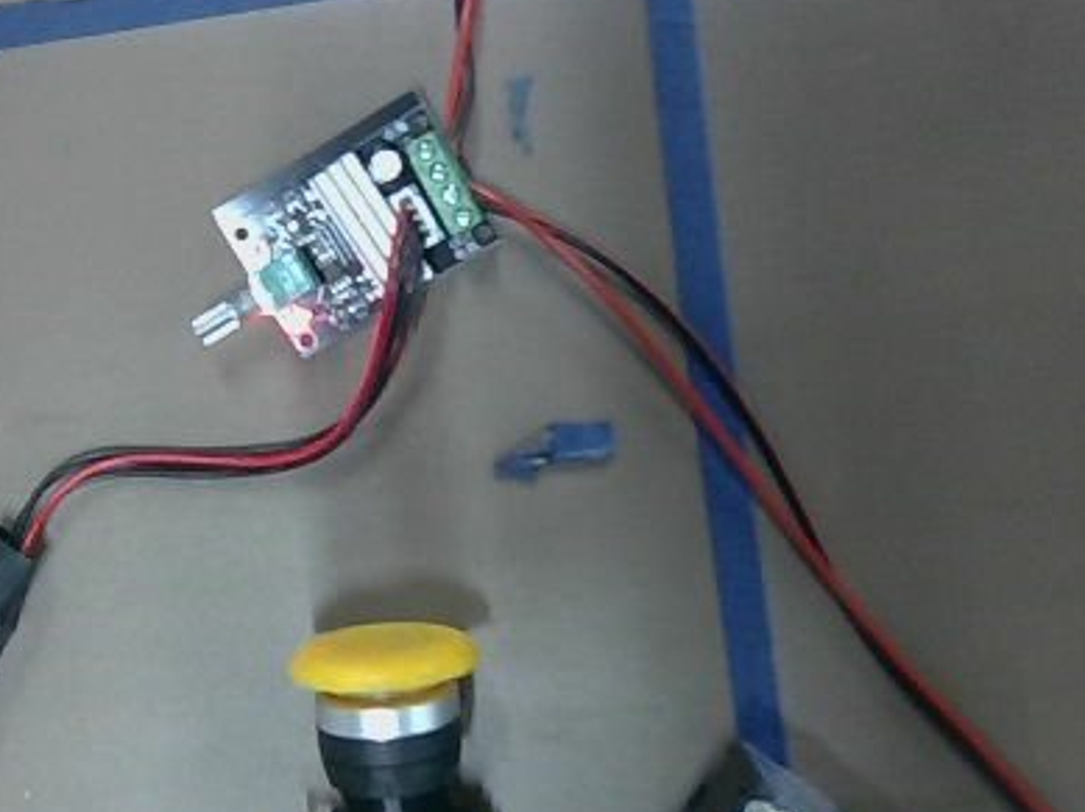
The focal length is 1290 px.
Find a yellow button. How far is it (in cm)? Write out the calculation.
Location: (366, 659)
Edge pixels: (294, 659), (475, 659)
Apparent size = 475 - 294 = 181 px
True size ≈ 3.6 cm
Distance from the camera = focal length * true size / apparent size = 1290 * 3.6 / 181 = 25.7 cm
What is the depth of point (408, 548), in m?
0.281
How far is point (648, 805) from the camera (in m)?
0.280
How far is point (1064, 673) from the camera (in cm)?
27.1
